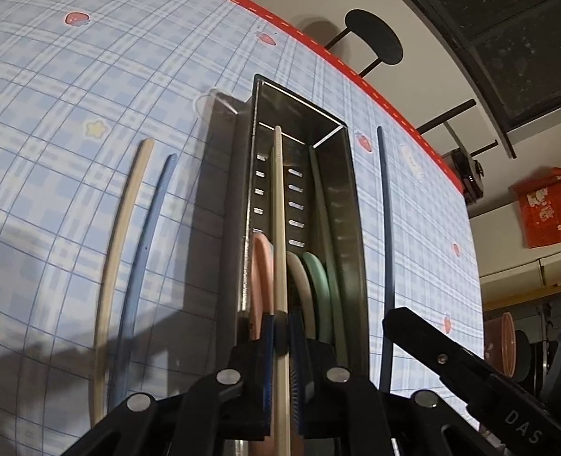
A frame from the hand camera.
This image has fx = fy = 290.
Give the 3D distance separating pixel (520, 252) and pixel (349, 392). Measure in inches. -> ~72.3 inches
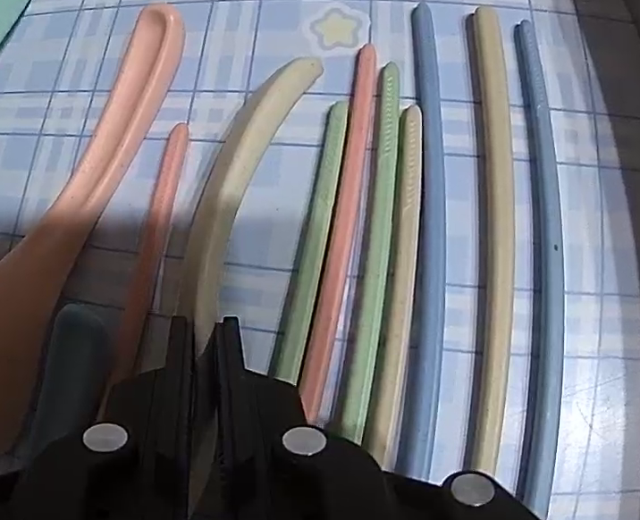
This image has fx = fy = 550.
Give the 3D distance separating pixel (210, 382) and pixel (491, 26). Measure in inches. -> ~4.8 inches
